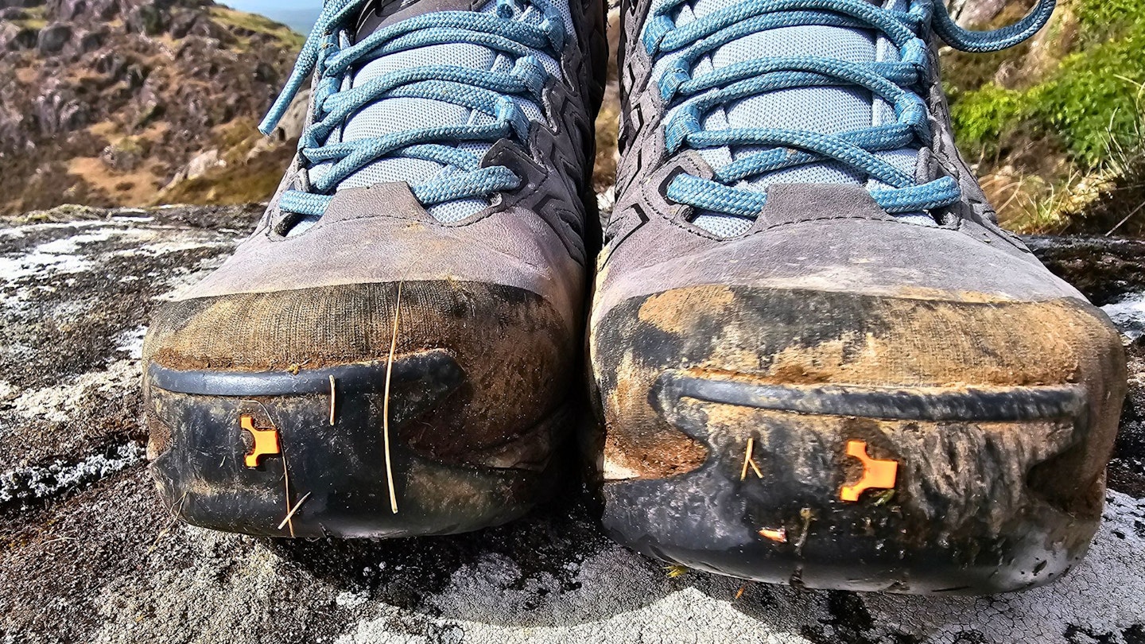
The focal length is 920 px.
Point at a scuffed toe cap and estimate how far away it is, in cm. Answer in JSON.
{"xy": [363, 329], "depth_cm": 21.1}
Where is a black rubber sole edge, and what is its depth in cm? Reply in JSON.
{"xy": [881, 529], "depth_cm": 19.0}
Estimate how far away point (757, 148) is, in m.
0.282
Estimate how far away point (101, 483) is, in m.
0.298
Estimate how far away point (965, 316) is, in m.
0.199
